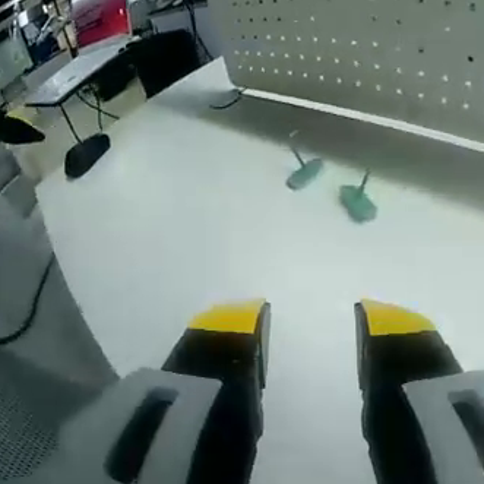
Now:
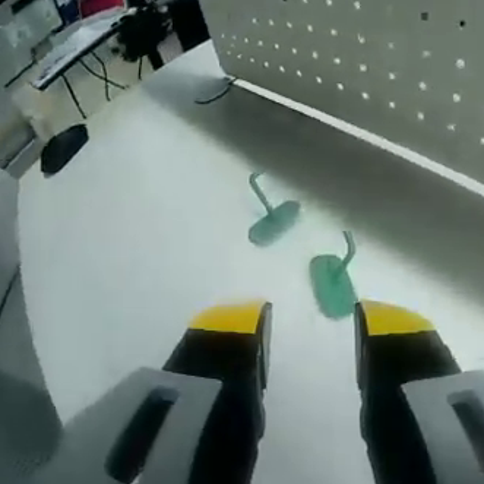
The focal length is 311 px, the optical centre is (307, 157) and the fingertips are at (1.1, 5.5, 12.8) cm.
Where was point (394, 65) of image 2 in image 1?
[399, 61]
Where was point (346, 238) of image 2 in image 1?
[363, 173]
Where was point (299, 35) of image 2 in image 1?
[310, 45]
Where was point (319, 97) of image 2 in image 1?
[329, 93]
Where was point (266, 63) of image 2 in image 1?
[277, 71]
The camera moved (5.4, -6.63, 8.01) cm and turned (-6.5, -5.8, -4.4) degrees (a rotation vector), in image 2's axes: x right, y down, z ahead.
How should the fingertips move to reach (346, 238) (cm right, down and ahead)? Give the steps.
Match in image 1: (363, 173)
Lens distortion: small
Corrected for the turn = (363, 173) rotated by (6.5, 5.8, 4.4) degrees = (396, 143)
Disparity in y = 143 − 238 = -95 px
Pixels from centre = 143 − 157 = -14 px
Depth = (focal length × move down − pixels from centre × move ahead) ÷ disparity = (311 × (-6.63) − (-14) × 8.01) ÷ (-95) = (-2061.93 − (-112.14)) ÷ (-95) = -1949.79 ÷ (-95) = 20.5 cm
Right of the camera ≈ 2.6 cm
Down from the camera ≈ 5.5 cm
From the fingertips = (right, down, depth) − fingertips = (2.6, 5.5, 20.5) − (1.1, 5.5, 12.8) = (1.5, 0.0, 7.7) cm
Between the fingers? no
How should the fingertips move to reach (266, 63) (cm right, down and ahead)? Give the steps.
Match in image 1: (277, 71)
Lens distortion: small
Corrected for the turn = (277, 71) rotated by (6.5, 5.8, 4.4) degrees = (316, 31)
Disparity in x = 316 − 266 = 50 px
Pixels from centre = 316 − 307 = 9 px
Depth = (focal length × move right − pixels from centre × move ahead) ÷ disparity = (311 × 5.4 − 9 × 8.01) ÷ 50 = (1679.4 − 72.09) ÷ 50 = 1607.31 ÷ 50 = 32.1 cm
Right of the camera ≈ -4.4 cm
Down from the camera ≈ -10.1 cm
From the fingertips = (right, down, depth) − fingertips = (-4.4, -10.1, 32.1) − (1.1, 5.5, 12.8) = (-5.5, -15.6, 19.3) cm
Between the fingers? no
